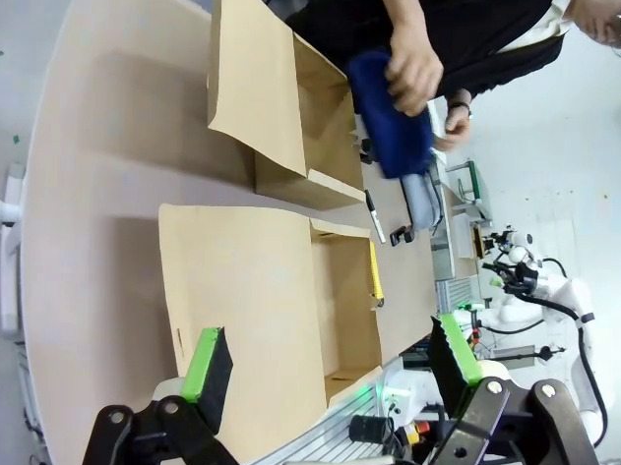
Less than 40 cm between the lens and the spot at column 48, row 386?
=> Yes
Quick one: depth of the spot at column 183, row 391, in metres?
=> Approximately 0.096 m
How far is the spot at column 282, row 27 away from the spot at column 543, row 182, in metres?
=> Approximately 3.118 m
